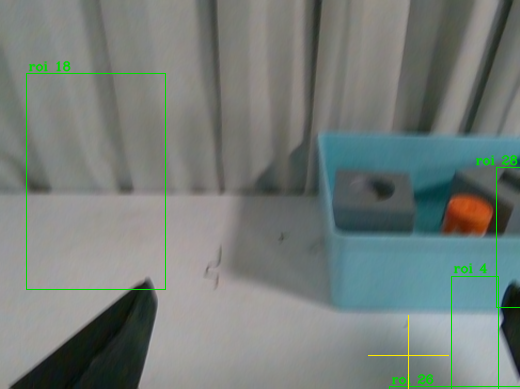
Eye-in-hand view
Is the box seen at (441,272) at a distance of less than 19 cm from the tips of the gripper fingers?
no
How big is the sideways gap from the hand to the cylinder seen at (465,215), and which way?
right: 18.8 cm
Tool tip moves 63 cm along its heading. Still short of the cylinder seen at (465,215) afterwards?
no
